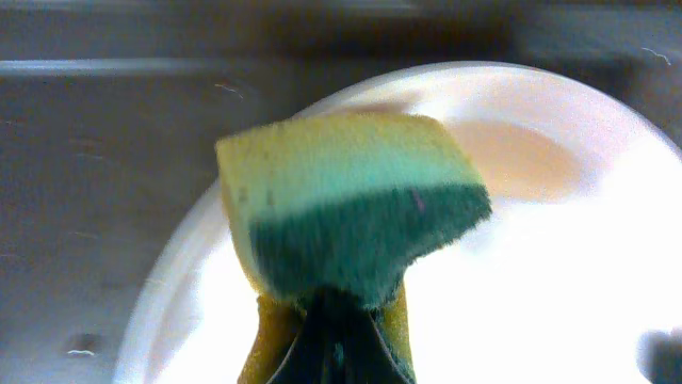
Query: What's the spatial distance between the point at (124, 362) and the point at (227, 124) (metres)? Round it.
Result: 0.07 metres
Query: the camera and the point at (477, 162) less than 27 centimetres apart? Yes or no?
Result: yes
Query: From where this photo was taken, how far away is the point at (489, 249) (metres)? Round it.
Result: 0.11 metres
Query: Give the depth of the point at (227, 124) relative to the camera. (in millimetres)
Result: 97 millimetres
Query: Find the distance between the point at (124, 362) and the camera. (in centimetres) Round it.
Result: 10 centimetres
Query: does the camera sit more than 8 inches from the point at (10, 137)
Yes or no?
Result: no
